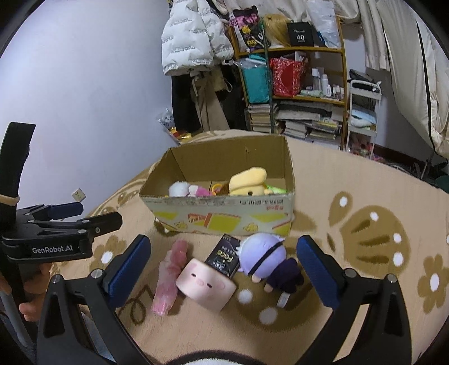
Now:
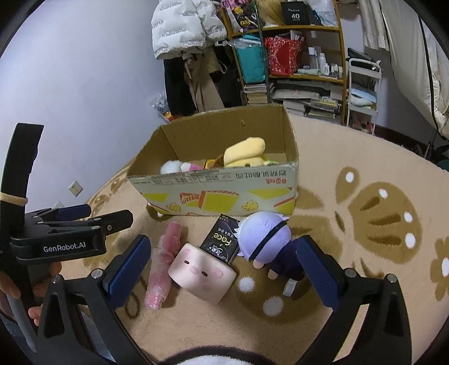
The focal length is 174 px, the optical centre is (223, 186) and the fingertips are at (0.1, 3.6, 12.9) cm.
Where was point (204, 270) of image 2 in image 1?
[209, 282]
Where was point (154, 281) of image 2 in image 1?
[162, 291]
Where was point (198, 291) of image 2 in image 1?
[202, 300]
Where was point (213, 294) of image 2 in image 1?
[216, 304]
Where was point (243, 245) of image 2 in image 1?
[243, 262]
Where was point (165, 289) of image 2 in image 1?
[172, 298]
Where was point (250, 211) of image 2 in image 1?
[250, 232]
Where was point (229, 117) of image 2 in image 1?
[235, 144]
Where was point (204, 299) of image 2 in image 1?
[208, 307]
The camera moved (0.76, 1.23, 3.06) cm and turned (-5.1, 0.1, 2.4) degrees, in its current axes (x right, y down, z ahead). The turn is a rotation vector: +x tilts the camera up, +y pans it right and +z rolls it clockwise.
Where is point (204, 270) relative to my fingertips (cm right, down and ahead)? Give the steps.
Match in image 1: (209, 282)
Lens distortion: too large to triangulate
Depth by eye: about 18.0 cm
Right of the camera: about -2.2 cm
Down from the camera: about 9.5 cm
From the fingertips = (right, down, depth) - fingertips = (-2.2, 9.5, 18.0) - (0.1, 3.6, 12.9) = (-2.3, 5.9, 5.1) cm
Would closing now pinch that exact spot? no
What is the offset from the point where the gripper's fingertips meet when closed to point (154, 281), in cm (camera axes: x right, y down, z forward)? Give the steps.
Match in image 1: (162, 291)
Lens distortion: large, but it has little effect on this depth
Without the rotation = (162, 291) rotated by (5.1, -0.1, -2.4) degrees = (169, 273)
Parallax in x = 169 - 154 = 15 px
Pixels from centre = 169 - 223 = -54 px
Depth = (focal length * move right - pixels from centre * move ahead) / parallax = (174 * 0.76 - (-54) * 3.06) / 15 = (132.24 - (-165.24)) / 15 = 297.48 / 15 = 19.8 cm
Right of the camera: about -9.5 cm
Down from the camera: about 13.0 cm
From the fingertips = (right, down, depth) - fingertips = (-9.5, 13.0, 19.8) - (0.1, 3.6, 12.9) = (-9.6, 9.4, 6.9) cm
Would closing now pinch that exact spot? no
